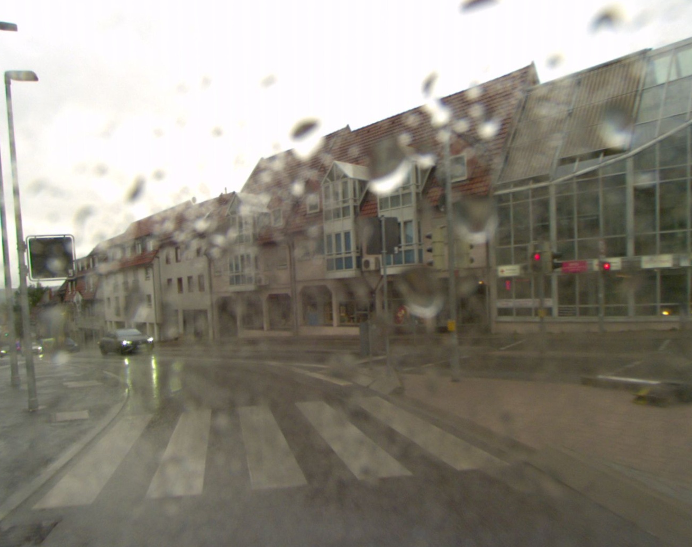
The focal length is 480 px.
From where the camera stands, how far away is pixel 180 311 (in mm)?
41826

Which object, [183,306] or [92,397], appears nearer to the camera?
[92,397]

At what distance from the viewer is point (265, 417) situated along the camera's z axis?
298 inches

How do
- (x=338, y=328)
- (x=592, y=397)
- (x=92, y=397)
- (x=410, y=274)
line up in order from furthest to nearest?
1. (x=338, y=328)
2. (x=410, y=274)
3. (x=92, y=397)
4. (x=592, y=397)

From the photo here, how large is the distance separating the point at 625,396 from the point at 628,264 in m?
13.5

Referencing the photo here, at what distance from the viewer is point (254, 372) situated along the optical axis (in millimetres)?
13484

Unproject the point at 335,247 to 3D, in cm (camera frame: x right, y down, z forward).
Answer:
(-81, -145, 2801)

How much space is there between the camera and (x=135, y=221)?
5897 centimetres

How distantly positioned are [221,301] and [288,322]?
675cm

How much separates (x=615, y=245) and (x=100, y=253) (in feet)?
188

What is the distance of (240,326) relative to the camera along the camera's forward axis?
35.7m

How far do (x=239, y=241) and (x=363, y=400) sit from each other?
89.2 ft

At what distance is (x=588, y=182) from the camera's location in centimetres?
2033

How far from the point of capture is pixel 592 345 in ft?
66.3

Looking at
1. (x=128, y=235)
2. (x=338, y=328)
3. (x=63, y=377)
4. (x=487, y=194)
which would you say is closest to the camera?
(x=63, y=377)

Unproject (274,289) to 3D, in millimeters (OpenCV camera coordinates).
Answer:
(-5133, 1148, 32843)

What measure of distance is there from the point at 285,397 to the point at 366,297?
89.1 ft

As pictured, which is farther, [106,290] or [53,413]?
[106,290]

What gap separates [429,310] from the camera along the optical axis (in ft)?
81.0

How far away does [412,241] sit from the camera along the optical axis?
24.6 meters

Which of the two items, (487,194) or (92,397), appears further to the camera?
(487,194)

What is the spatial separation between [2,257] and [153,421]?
8.56 metres

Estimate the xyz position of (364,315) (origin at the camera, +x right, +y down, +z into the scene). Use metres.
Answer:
(1.06, 3.00, 34.17)
